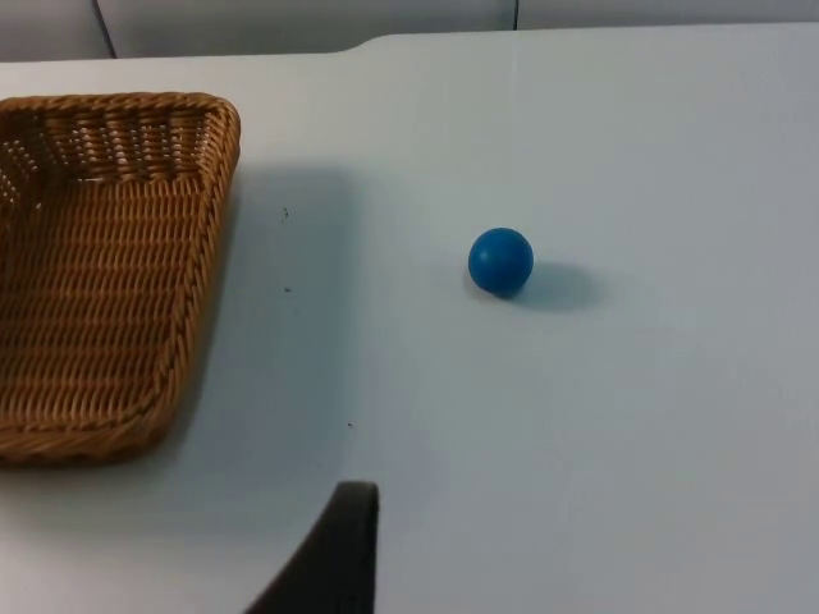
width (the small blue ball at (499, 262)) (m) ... 0.040
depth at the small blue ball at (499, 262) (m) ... 0.485
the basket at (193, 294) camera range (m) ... 0.443
